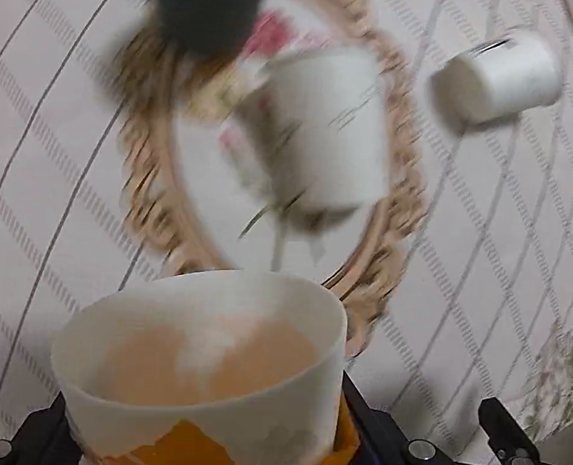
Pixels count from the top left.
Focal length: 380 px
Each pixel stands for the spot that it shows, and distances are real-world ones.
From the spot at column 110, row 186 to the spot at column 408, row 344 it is 0.254 m.
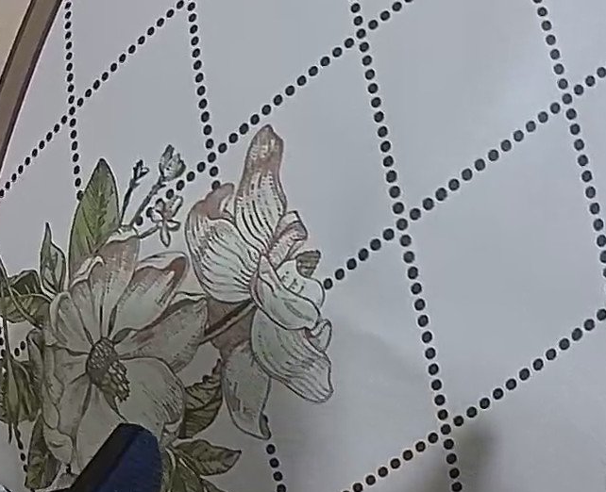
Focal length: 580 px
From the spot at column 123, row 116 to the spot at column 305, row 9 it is 0.078 m.
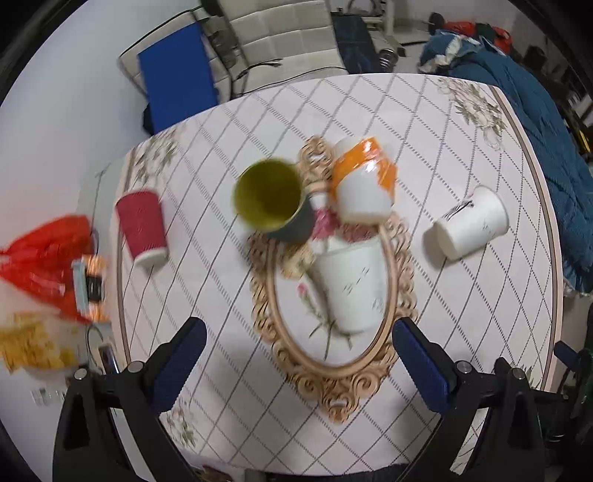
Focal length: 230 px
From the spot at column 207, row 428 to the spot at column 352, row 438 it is 0.252 m.
